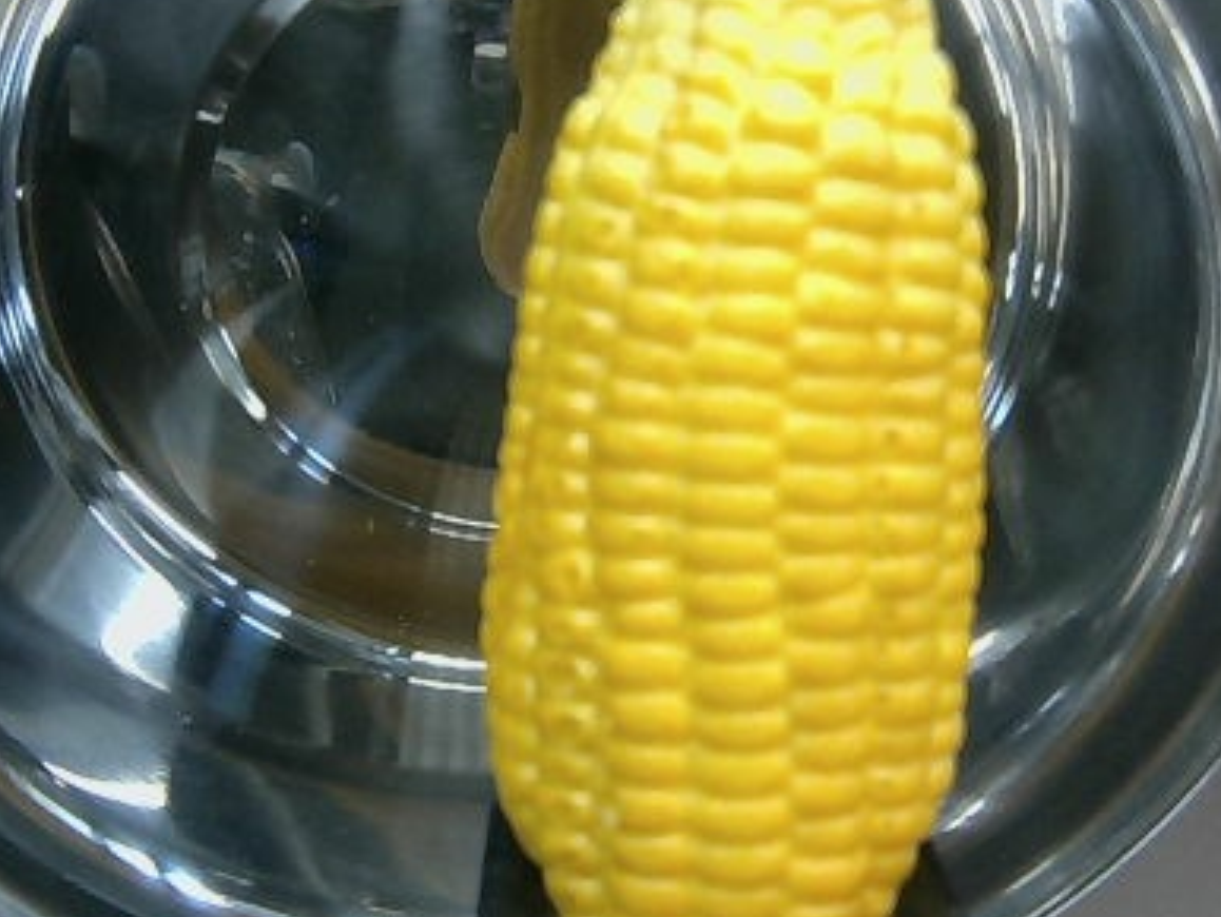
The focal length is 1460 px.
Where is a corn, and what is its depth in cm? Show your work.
Location: (741, 466)
Edges: (512, 379), (978, 426)
Apparent size = √((978 − 512)² + (426 − 379)²) = 468 px
Physical size ≈ 4.2 cm
Depth = focal length × physical size / apparent size = 1460 × 4.2 / 468 = 13.1 cm
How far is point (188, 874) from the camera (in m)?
0.251
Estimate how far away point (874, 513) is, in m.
0.125
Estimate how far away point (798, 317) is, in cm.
12.1
